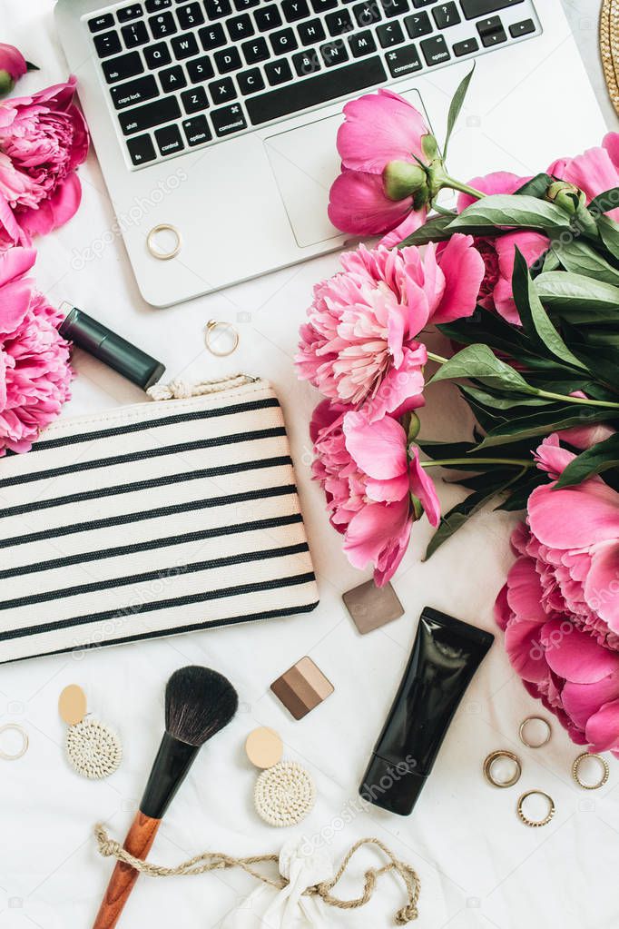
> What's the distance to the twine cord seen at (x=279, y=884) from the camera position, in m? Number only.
0.727
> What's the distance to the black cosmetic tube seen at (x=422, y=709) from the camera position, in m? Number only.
0.727
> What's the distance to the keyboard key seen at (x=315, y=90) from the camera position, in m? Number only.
0.718
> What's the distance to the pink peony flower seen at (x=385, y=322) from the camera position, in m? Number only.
0.569
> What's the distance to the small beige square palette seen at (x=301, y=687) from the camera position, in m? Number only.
0.735
